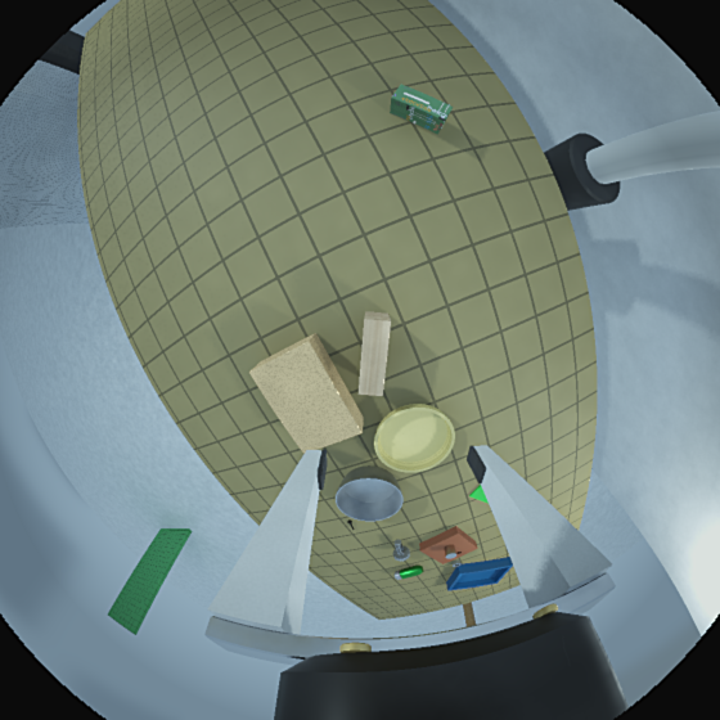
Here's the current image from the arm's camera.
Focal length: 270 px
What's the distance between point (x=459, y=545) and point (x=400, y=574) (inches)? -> 5.4
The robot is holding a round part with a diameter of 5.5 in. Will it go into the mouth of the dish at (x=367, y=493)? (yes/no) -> No.
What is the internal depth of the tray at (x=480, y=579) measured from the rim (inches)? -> 0.6
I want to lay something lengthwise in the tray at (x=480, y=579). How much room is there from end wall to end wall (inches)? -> 4.3
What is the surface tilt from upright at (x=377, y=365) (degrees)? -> 90
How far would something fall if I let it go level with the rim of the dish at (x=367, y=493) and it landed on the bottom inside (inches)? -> 1.1
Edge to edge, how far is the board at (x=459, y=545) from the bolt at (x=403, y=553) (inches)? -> 0.7
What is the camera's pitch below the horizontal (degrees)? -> 70
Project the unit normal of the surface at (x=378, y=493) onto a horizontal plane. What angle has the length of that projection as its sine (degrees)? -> 1
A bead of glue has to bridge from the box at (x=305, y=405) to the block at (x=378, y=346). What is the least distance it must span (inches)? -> 0.7
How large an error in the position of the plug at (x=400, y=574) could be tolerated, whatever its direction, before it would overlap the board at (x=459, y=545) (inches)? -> 1.6
